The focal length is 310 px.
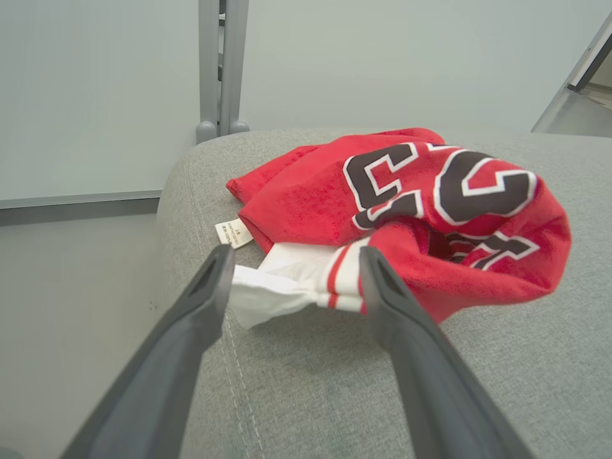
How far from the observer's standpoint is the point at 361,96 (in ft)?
2.313

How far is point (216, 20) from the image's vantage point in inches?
19.73

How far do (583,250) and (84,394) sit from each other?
61.9 centimetres

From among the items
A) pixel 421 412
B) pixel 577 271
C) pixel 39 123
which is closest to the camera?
pixel 421 412

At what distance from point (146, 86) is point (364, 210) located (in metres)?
0.521

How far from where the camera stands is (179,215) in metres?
0.295

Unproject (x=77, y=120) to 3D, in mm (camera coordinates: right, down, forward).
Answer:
(-396, -190, 509)

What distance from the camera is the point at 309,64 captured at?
1.998 ft

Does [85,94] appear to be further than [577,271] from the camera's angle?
Yes

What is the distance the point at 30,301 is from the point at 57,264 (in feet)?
0.278

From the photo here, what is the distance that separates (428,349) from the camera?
0.236 feet

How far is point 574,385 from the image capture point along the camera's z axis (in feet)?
0.626

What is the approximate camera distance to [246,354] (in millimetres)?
191

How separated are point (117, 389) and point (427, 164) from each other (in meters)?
0.158

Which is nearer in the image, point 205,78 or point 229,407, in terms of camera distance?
point 229,407

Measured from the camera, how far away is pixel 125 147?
0.573m

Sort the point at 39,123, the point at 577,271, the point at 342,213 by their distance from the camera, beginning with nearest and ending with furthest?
the point at 342,213
the point at 577,271
the point at 39,123

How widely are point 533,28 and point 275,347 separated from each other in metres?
0.966

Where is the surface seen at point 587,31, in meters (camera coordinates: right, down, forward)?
(0.738, -0.519, 0.823)

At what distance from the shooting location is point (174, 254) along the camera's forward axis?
277 millimetres

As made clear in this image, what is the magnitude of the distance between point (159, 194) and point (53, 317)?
0.304 m

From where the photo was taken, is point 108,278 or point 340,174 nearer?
point 340,174

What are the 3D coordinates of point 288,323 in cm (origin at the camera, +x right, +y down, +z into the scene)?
(-1.1, 6.0, 19.8)
